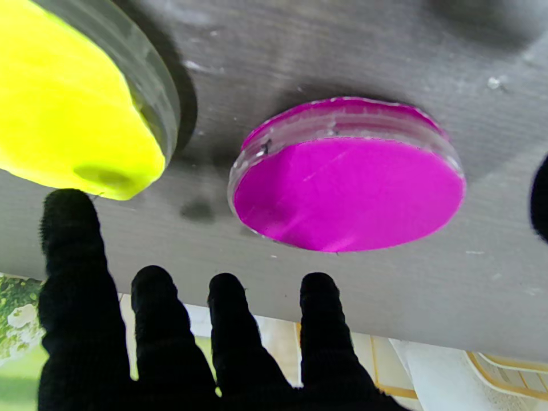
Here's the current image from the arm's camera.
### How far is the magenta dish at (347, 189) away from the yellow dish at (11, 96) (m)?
0.111 metres

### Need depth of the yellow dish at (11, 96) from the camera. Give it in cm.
8.9 centimetres

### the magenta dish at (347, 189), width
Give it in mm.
77 millimetres

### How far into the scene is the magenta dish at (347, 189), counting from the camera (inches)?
4.4 inches

